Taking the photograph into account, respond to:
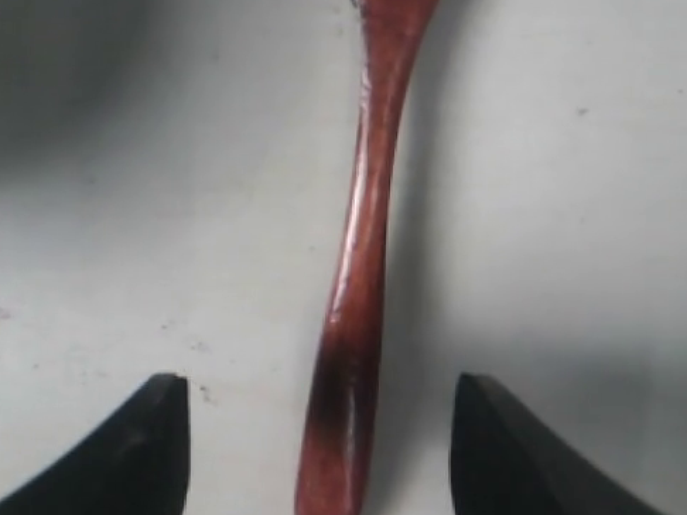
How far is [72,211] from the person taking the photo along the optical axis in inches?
5.97

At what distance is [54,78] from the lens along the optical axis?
146 mm

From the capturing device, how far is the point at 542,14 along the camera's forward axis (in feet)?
0.457

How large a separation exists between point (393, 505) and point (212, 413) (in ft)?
0.153

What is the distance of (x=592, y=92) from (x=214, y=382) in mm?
102

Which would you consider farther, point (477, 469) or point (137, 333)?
point (137, 333)

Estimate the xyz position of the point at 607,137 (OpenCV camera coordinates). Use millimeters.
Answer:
(54, -24, 144)

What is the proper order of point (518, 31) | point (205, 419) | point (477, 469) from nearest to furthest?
point (477, 469) → point (518, 31) → point (205, 419)

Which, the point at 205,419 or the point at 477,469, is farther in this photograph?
the point at 205,419

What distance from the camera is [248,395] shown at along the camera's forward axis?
159 mm

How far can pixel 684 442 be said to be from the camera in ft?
0.512

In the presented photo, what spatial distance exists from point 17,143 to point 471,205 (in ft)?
0.322

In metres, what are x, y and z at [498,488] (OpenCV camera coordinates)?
(0.021, 0.031, 0.096)

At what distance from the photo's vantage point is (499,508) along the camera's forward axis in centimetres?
9.6

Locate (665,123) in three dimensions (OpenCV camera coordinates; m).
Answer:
(0.065, -0.027, 0.143)

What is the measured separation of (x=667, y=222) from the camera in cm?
14.7

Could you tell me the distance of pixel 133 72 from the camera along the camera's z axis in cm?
14.5

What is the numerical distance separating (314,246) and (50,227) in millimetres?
58

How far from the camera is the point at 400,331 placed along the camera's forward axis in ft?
0.505

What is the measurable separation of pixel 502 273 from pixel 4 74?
0.373 feet

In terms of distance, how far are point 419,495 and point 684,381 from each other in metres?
0.063

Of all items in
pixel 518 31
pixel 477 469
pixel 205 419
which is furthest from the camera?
pixel 205 419
